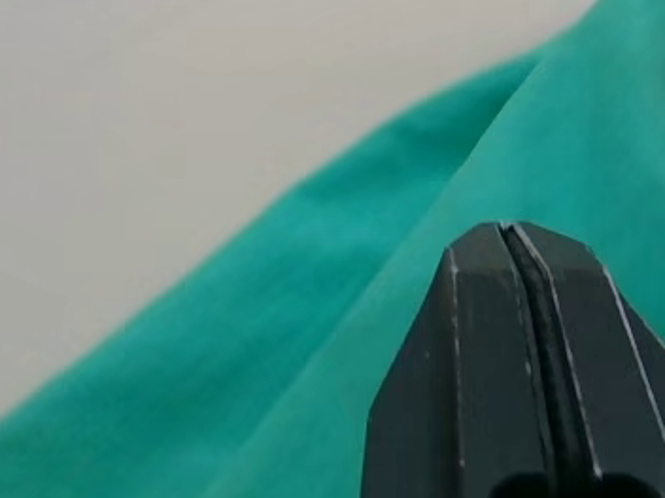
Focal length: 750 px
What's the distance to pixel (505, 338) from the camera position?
Approx. 67 mm.
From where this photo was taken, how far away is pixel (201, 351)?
Approx. 149 mm.
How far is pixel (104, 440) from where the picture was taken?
Approx. 142 mm.
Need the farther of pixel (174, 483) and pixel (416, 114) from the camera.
Pixel (416, 114).
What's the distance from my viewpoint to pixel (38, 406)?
Approx. 147 mm.
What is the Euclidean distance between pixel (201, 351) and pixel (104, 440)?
Approx. 22 mm.
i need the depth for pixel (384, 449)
Approx. 63 mm.
